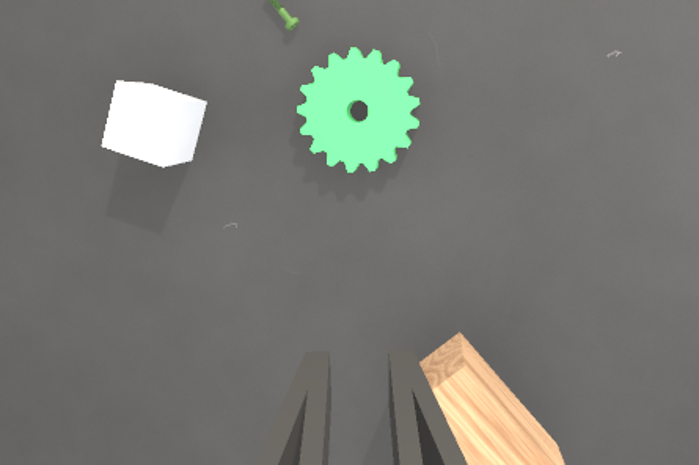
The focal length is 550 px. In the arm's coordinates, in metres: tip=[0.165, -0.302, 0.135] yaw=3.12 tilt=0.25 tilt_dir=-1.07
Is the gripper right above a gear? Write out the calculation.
Gear: at (336, 110)
Where the gripper would land: (396, 227)
Gap right in the picture ≈ -0.022 m
Gap up in the picture ≈ 0.048 m
Picture right, in the arm's axes = (cos(yaw), sin(yaw)) = (cos(3.12), sin(3.12)) = (-1.000, 0.022)
Picture up, in the arm's axes = (-sin(yaw), cos(yaw)) = (-0.022, -1.000)
Move = gap right · picture right + gap up · picture up = -0.022 · (-1.000, 0.022) + 0.048 · (-0.022, -1.000) = (0.021, -0.048) m
Goal = tip + move = (0.165, -0.302) + (0.021, -0.048) = (0.186, -0.350) m
Distance to move = √(0.021² + (-0.048)²) = 0.052 m
Lined up (within 0.02 m)? 0.052 ≥ 0.02, so no
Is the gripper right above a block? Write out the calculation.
Block: at (486, 410)
Where the gripper would land: (396, 227)
Gap right in the picture ≈ 0.033 m
Gap up in the picture ≈ -0.059 m
Picture right, in the arm's axes = (cos(yaw), sin(yaw)) = (cos(3.12), sin(3.12)) = (-1.000, 0.022)
Picture up, in the arm's axes = (-sin(yaw), cos(yaw)) = (-0.022, -1.000)
Move = gap right · picture right + gap up · picture up = 0.033 · (-1.000, 0.022) + (-0.059) · (-0.022, -1.000) = (-0.032, 0.060) m
Goal = tip + move = (0.165, -0.302) + (-0.032, 0.060) = (0.133, -0.242) m
Distance to move = √((-0.032)² + 0.060²) = 0.068 m
Lined up (within 0.02 m)? 0.068 ≥ 0.02, so no
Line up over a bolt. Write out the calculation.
Bolt: at (281, 11)
Where the gripper would land: (396, 227)
Gap right in the picture ≈ -0.043 m
Gap up in the picture ≈ 0.085 m
Picture right, in the arm's axes = (cos(yaw), sin(yaw)) = (cos(3.12), sin(3.12)) = (-1.000, 0.022)
Picture up, in the arm's axes = (-sin(yaw), cos(yaw)) = (-0.022, -1.000)
Move = gap right · picture right + gap up · picture up = -0.043 · (-1.000, 0.022) + 0.085 · (-0.022, -1.000) = (0.041, -0.086) m
Goal = tip + move = (0.165, -0.302) + (0.041, -0.086) = (0.206, -0.388) m
Distance to move = √(0.041² + (-0.086)²) = 0.095 m
Lined up to begin with (within 0.02 m)? 0.095 ≥ 0.02, so no
